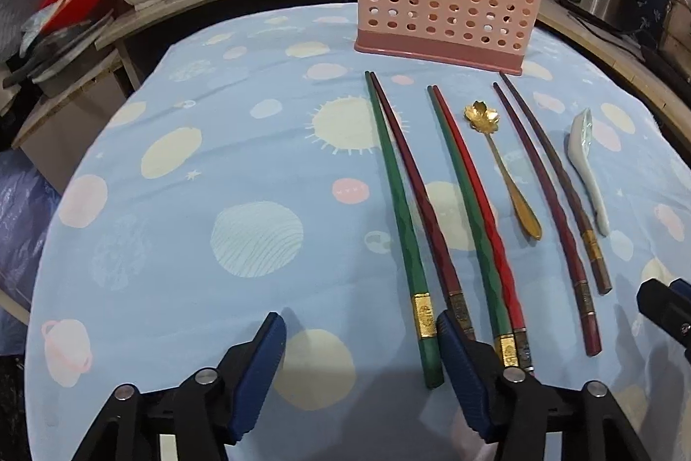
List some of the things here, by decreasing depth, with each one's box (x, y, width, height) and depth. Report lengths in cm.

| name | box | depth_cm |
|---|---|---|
| gold spoon | [464, 101, 78, 139] | 19.5 |
| white ceramic spoon | [567, 108, 43, 128] | 17.4 |
| brown chopstick | [501, 74, 111, 221] | 13.1 |
| brown chopstick | [368, 72, 107, 267] | 12.9 |
| green chopstick | [365, 71, 79, 318] | 12.3 |
| green chopstick | [428, 86, 90, 280] | 11.8 |
| brown chopstick | [493, 82, 109, 275] | 11.3 |

